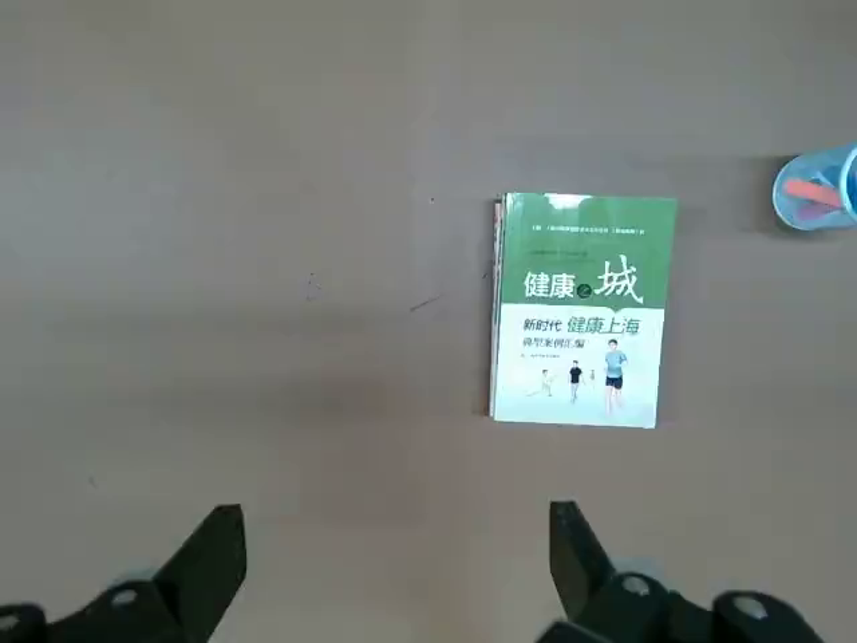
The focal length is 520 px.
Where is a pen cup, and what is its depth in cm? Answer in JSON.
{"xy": [817, 190], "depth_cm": 53.3}
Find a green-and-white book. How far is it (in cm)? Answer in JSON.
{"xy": [579, 310], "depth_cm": 54.0}
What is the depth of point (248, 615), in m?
0.63
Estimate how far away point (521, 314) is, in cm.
54.0
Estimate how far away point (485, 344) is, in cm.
58.5
